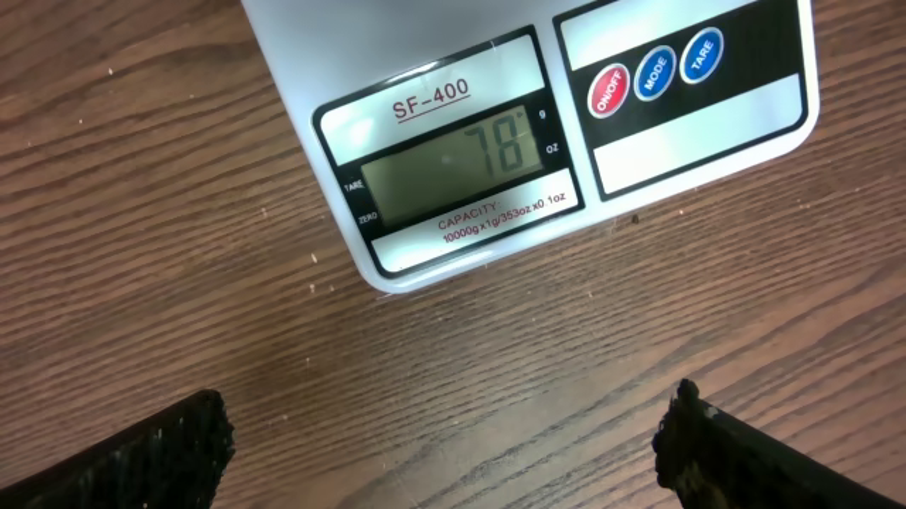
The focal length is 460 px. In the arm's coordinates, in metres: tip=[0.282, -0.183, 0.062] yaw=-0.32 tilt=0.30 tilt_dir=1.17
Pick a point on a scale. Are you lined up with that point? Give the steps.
Scale: at (504, 119)
Going straight down, the gripper lands at: (447, 319)
Error right in the image ≈ 0.016 m
Error up in the image ≈ 0.067 m
Image right, in the arm's axes = (cos(yaw), sin(yaw)) = (cos(-0.32), sin(-0.32)) = (0.949, -0.315)
Image up, in the arm's axes = (-sin(yaw), cos(yaw)) = (0.315, 0.949)
Move = error right * image right + error up * image up = 0.016 * (0.949, -0.315) + 0.067 * (0.315, 0.949) = (0.036, 0.059) m
New position = tip + move = (0.282, -0.183) + (0.036, 0.059) = (0.318, -0.124) m
Length of the move = sqrt(0.036^2 + 0.059^2) = 0.069 m
Lined up (within 0.02 m)? 0.069 >= 0.02, so no
